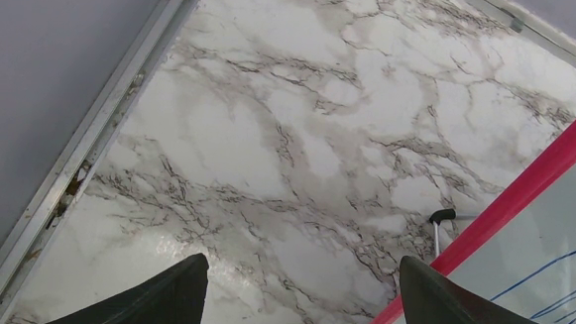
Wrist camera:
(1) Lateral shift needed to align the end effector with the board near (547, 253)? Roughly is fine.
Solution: Right by 3 inches.
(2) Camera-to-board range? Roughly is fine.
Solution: Roughly 5 inches.
